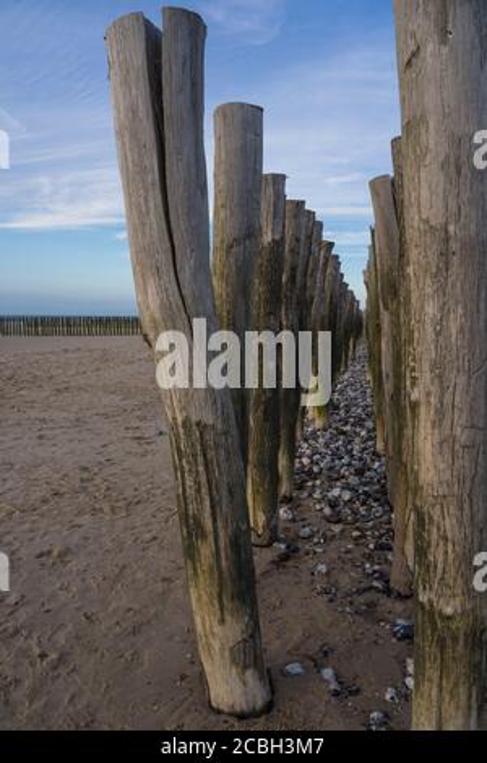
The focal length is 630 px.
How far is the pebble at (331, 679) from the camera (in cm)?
258.3
